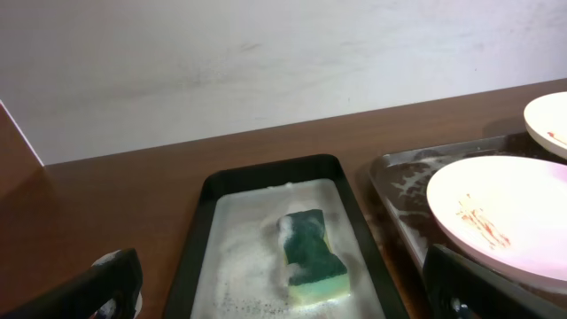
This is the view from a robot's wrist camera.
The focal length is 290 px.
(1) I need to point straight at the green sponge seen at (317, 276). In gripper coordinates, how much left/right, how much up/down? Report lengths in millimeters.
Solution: 29 mm to the right, 126 mm down
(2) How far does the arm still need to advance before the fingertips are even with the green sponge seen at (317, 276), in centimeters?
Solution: 10.8 cm
